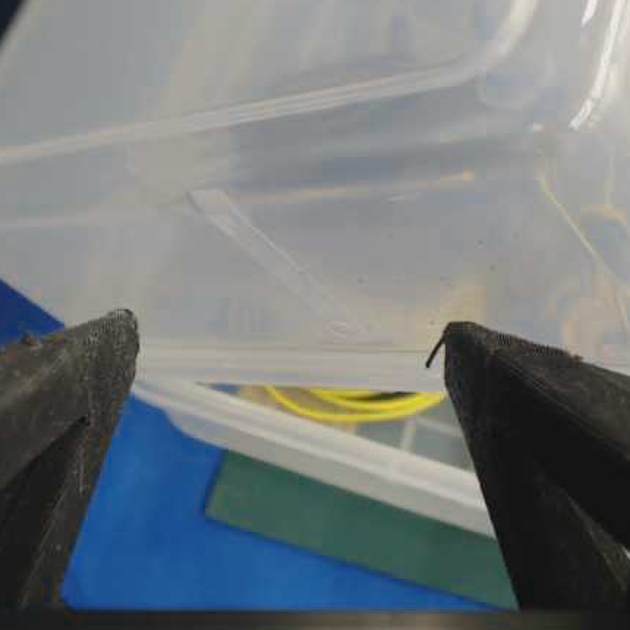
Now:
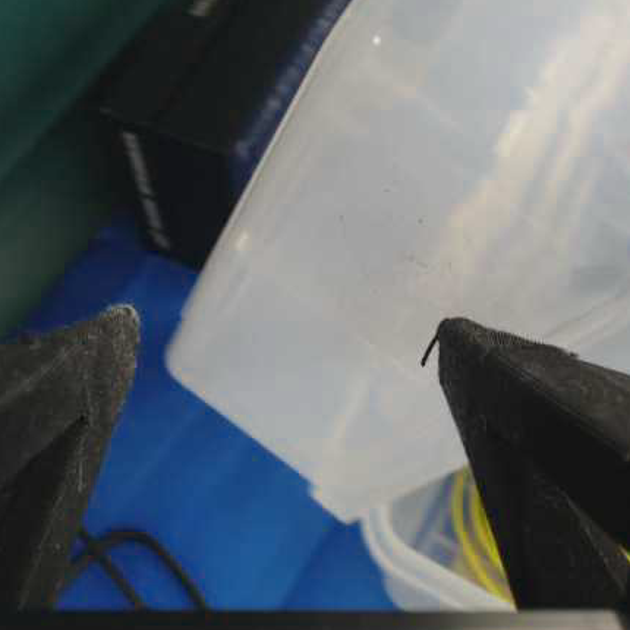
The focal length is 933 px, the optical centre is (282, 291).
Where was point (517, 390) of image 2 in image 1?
on the gripper
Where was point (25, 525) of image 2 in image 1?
on the gripper
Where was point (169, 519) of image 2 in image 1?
out of view
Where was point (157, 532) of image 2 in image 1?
out of view
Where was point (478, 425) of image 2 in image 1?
on the gripper
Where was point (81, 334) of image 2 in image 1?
on the gripper
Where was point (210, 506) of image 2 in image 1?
hidden
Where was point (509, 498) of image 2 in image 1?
on the gripper
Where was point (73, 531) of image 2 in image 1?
on the gripper
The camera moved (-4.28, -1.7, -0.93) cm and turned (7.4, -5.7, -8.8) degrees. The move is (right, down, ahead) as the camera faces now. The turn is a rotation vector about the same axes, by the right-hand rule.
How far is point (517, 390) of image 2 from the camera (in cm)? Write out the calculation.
Same point in image 1: it moves with the camera, so can't triangulate
Estimated depth ≈ 12.5 cm
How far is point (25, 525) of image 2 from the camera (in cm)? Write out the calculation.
Same point in image 1: it moves with the camera, so can't triangulate
Estimated depth ≈ 13.1 cm
